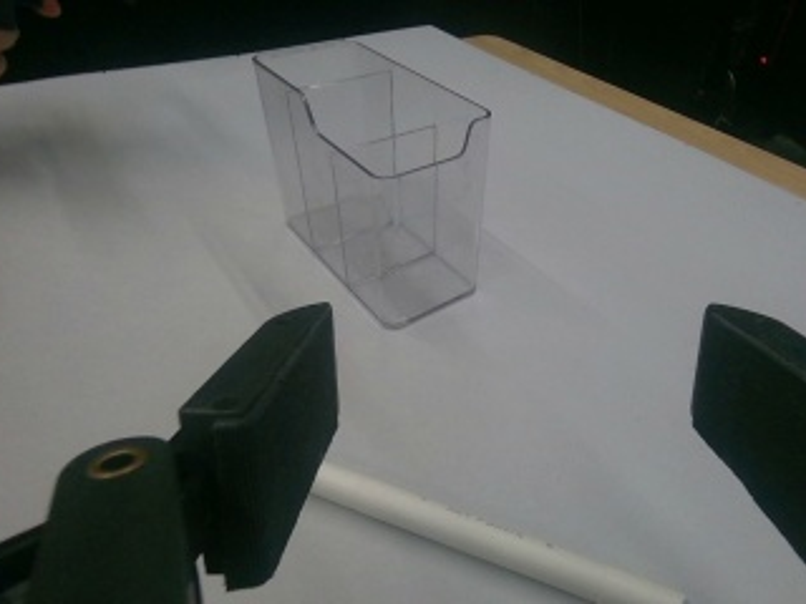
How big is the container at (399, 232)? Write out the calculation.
True span ≈ 15.4 cm
Opposite edges: (363, 46), (418, 318)
Apparent span = √((418 − 363)² + (318 − 46)²) = 278 px
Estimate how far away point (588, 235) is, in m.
0.357
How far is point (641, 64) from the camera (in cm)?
169.9
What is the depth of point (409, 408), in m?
0.242
